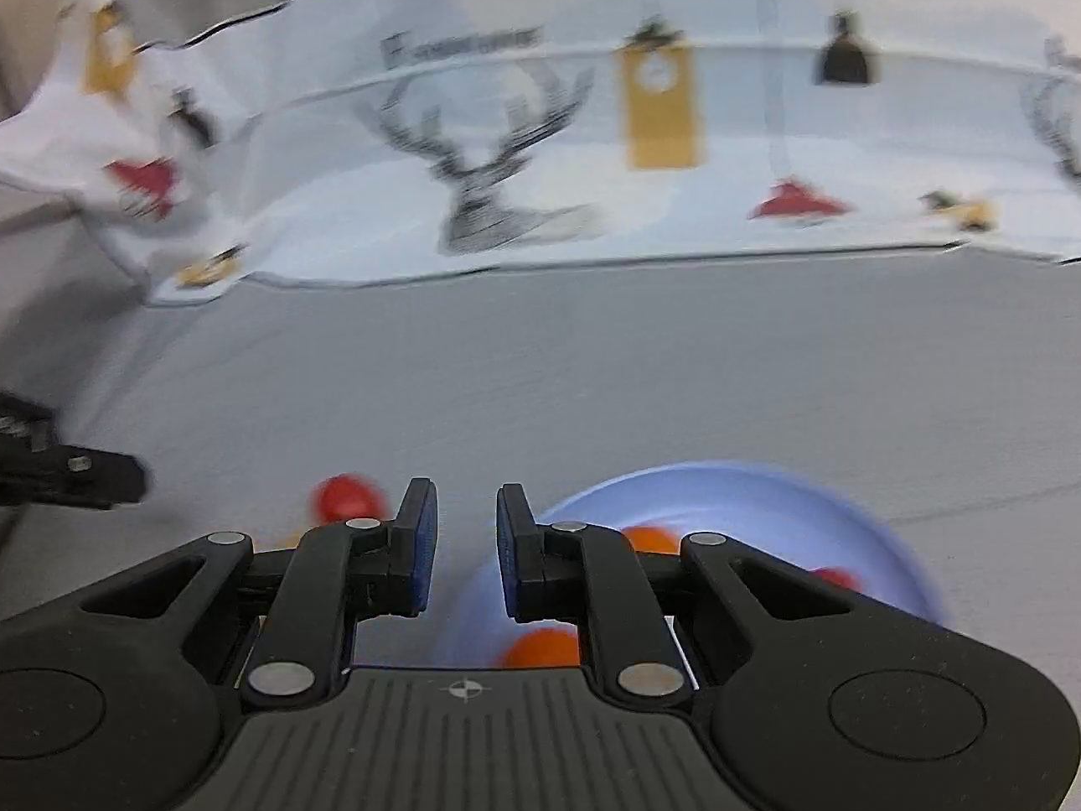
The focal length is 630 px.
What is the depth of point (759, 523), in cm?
24.6
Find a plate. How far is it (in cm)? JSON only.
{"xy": [768, 508], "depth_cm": 24.6}
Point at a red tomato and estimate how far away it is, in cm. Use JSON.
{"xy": [345, 497], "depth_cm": 28.4}
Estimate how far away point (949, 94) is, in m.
0.403
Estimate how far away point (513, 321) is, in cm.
39.0
